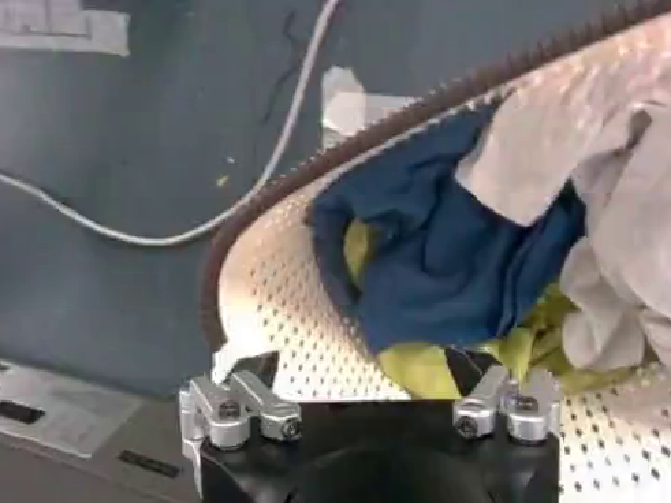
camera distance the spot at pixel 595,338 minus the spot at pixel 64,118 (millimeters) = -169
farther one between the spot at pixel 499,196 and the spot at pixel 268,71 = spot at pixel 268,71
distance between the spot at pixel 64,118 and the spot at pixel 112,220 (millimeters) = 122
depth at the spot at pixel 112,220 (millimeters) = 529
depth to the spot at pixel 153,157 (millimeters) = 493
